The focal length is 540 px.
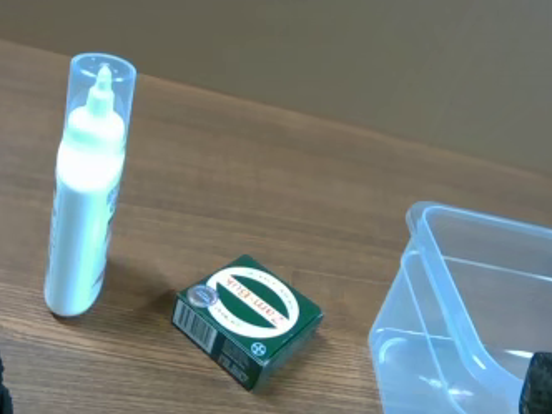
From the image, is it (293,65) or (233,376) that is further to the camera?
(293,65)

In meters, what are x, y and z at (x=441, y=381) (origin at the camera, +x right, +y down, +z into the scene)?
(0.076, 0.080, 0.252)

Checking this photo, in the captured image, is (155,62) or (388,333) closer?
(388,333)

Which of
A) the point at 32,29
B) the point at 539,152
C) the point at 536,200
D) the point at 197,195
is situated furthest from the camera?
the point at 539,152

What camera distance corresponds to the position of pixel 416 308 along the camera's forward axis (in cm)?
29.0

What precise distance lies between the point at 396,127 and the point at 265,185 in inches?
9.44

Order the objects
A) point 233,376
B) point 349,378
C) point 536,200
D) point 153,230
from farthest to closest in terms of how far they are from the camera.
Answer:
point 536,200 → point 153,230 → point 349,378 → point 233,376

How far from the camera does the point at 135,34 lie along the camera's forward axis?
562 mm

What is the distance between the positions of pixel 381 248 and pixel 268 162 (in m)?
0.134

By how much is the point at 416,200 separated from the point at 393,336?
0.234 meters

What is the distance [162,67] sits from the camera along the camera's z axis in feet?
1.913

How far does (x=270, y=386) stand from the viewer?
0.983ft

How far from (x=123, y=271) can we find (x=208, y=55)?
31.6 cm

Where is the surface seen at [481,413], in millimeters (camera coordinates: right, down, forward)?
(84, 85, 225)

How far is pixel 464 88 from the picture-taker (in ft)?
2.014

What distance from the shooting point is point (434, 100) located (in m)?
0.622

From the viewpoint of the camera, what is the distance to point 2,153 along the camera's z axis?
40.0cm

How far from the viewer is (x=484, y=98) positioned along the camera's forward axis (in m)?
0.623

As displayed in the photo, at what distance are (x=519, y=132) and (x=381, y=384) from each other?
1.474 feet

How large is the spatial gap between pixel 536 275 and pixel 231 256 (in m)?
0.198

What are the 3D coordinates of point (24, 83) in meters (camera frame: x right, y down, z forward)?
(-0.235, -0.115, 0.494)

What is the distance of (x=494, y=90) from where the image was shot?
2.024 feet
